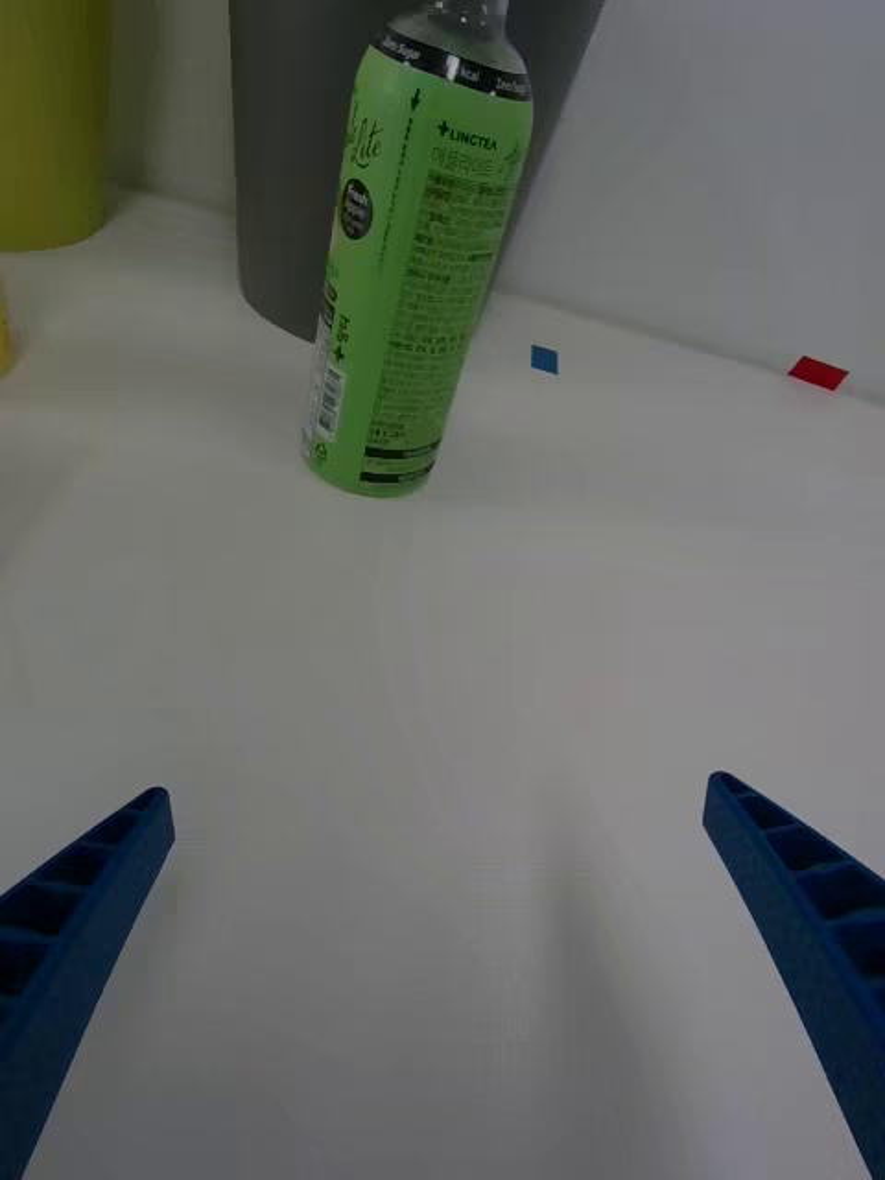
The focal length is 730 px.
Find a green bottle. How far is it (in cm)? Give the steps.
Position in the image: (412, 277)
Edge pixels: (332, 231), (496, 258)
Apparent span = sqrt((496 - 332)^2 + (258 - 231)^2) = 166 px
Actual span ≈ 6.1 cm
Distance from the camera = focal length * actual span / apparent span = 730 * 6.1 / 166 = 26.8 cm
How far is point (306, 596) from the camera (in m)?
0.27
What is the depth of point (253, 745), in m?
0.22
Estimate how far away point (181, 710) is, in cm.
22.5
